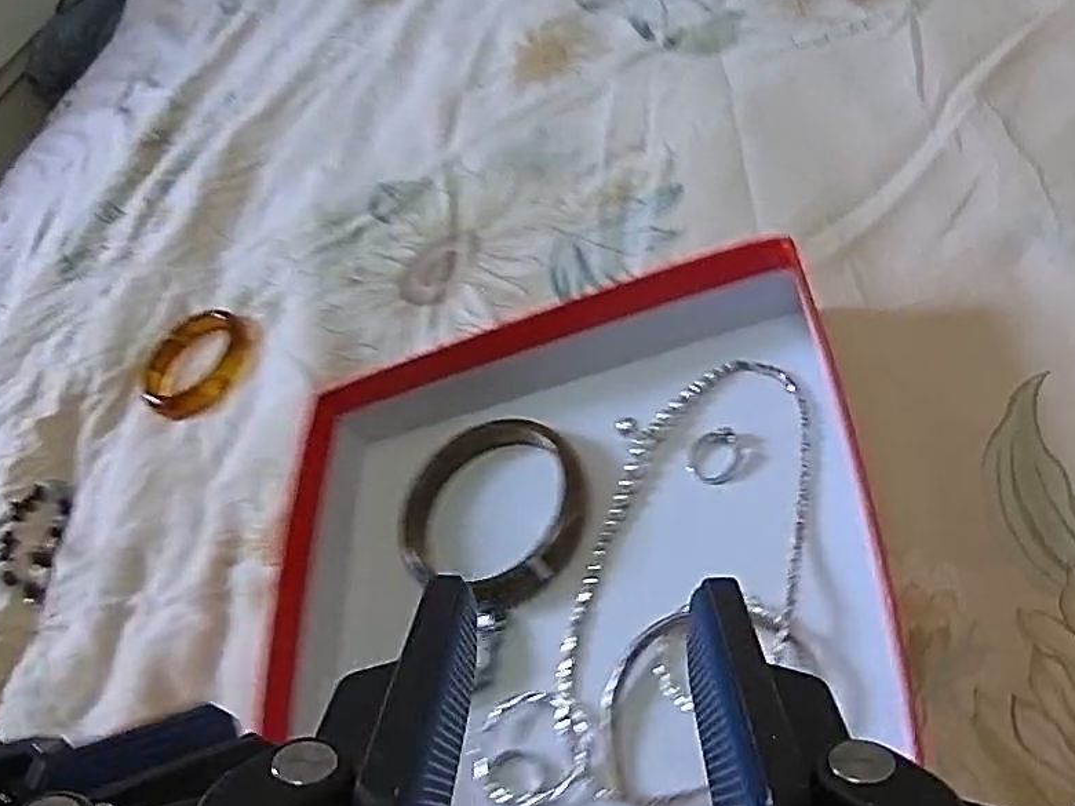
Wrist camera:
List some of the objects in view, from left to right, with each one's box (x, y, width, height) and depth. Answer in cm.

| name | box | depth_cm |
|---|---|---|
| amber bangle | [143, 310, 109, 110] | 45.0 |
| dark brown bangle | [398, 417, 189, 202] | 28.7 |
| silver ring | [686, 427, 62, 58] | 29.2 |

